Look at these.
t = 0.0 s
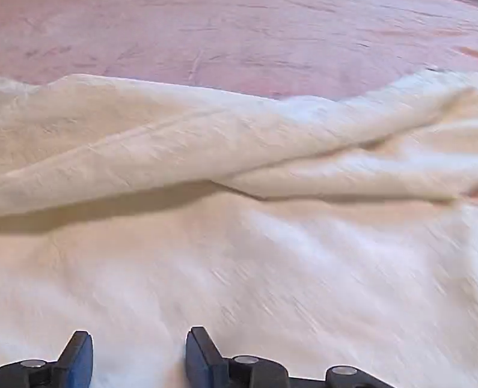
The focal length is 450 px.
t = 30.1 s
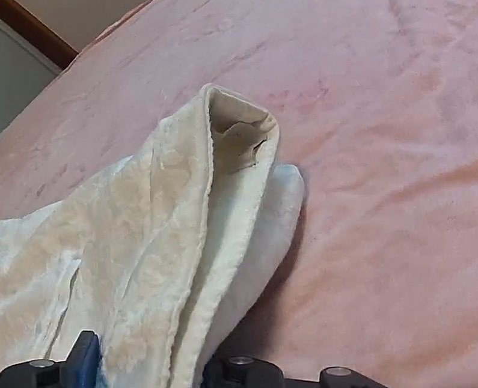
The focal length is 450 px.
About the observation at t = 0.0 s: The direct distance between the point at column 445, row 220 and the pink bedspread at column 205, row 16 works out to 38 centimeters.
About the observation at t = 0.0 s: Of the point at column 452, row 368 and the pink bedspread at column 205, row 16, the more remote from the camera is the pink bedspread at column 205, row 16.
